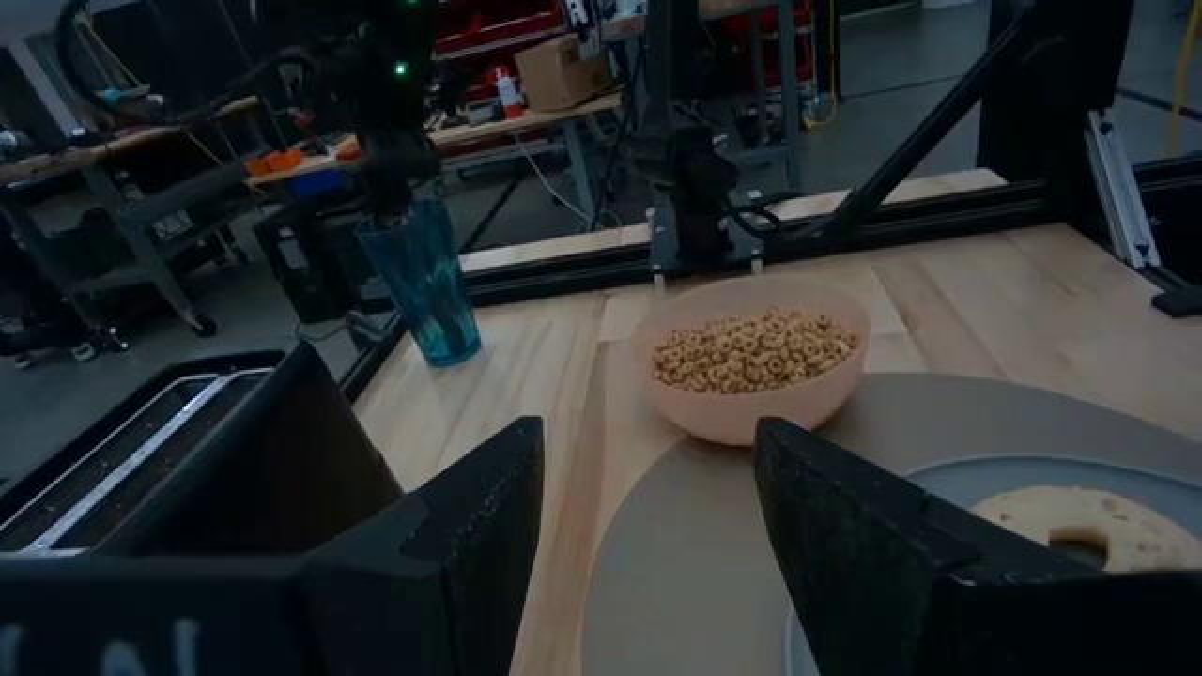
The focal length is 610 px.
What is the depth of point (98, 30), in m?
3.737
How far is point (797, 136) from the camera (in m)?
3.335
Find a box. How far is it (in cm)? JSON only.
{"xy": [566, 77], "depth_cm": 255.8}
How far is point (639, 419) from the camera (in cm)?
49.1
